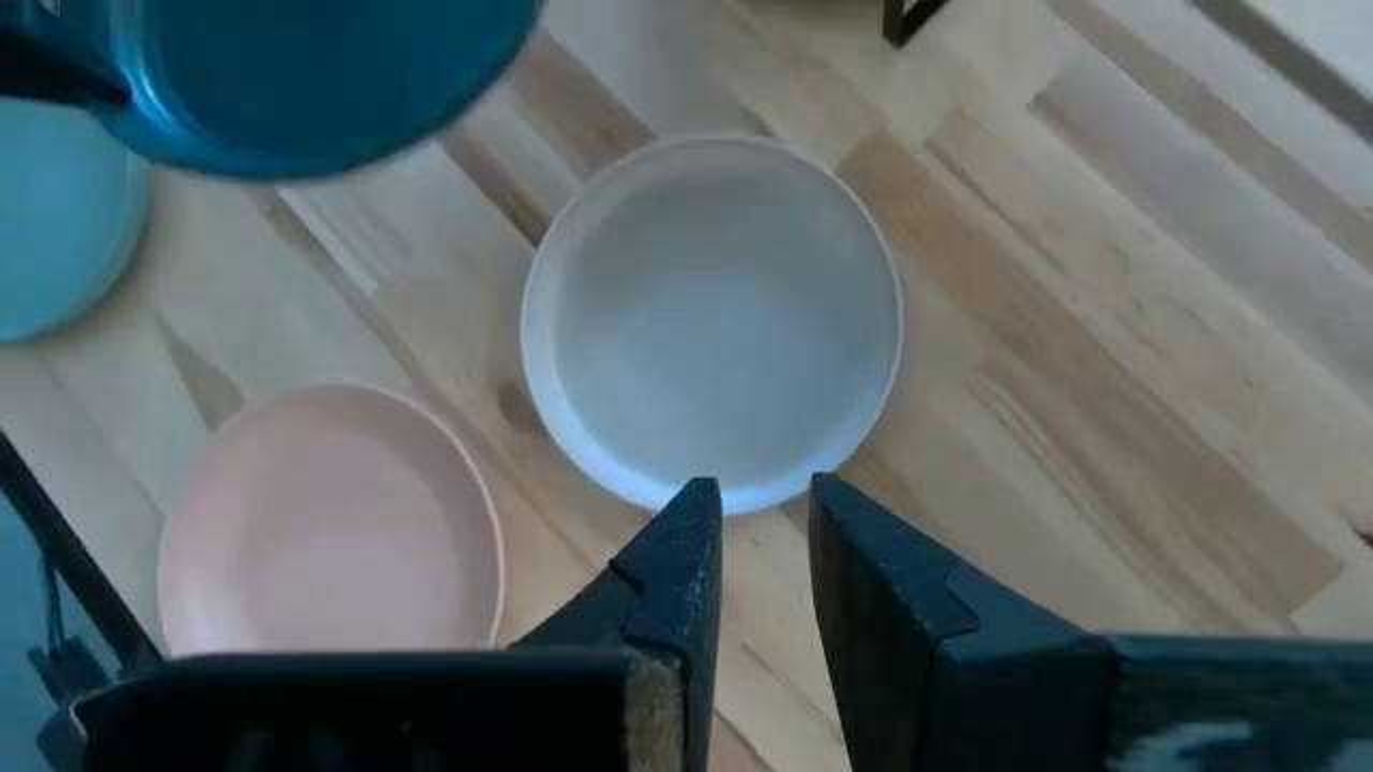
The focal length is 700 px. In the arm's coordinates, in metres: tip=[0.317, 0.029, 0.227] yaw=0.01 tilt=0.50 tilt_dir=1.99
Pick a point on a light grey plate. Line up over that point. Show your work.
Light grey plate: pixel (713, 322)
Where the gripper would land: (826, 470)
Error right in the image ≈ -0.055 m
Error up in the image ≈ 0.076 m
Image right, in the arm's axes = (cos(yaw), sin(yaw)) = (cos(0.01), sin(0.01)) = (1.000, 0.010)
Image up, in the arm's axes = (-sin(yaw), cos(yaw)) = (-0.010, 1.000)
Move = error right * image right + error up * image up = -0.055 * (1.000, 0.010) + 0.076 * (-0.010, 1.000) = (-0.056, 0.075) m
Goal = tip + move = (0.317, 0.029) + (-0.056, 0.075) = (0.261, 0.104) m
Distance to move = sqrt((-0.056)^2 + 0.075^2) = 0.094 m
Lined up already (within 0.02 m)? 0.094 >= 0.02, so no
